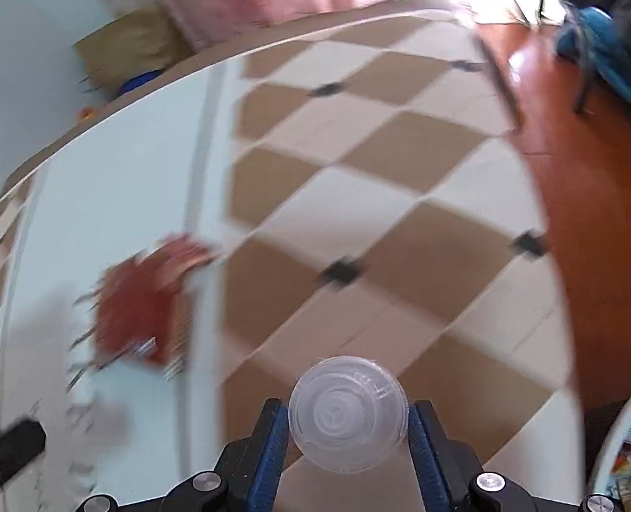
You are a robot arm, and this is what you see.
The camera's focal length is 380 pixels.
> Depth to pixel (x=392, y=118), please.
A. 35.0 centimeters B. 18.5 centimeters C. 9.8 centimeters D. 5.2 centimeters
B.
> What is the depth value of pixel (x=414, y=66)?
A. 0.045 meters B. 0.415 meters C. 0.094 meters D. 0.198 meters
D.
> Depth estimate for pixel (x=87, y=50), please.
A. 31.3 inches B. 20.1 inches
A.
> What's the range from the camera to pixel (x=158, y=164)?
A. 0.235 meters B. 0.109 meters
A.
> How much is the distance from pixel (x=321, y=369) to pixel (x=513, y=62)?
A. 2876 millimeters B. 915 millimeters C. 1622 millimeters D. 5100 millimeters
B.
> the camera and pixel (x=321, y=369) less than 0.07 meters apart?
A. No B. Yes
A.
